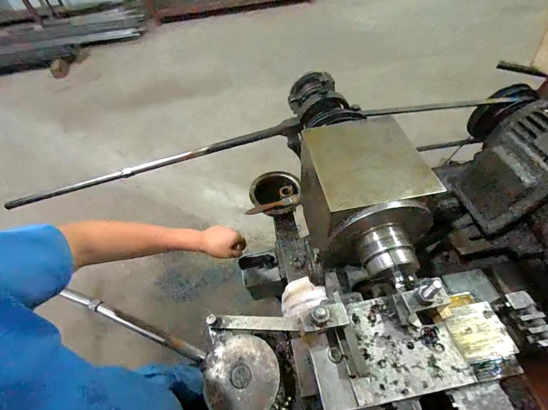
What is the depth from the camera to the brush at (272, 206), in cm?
66.1
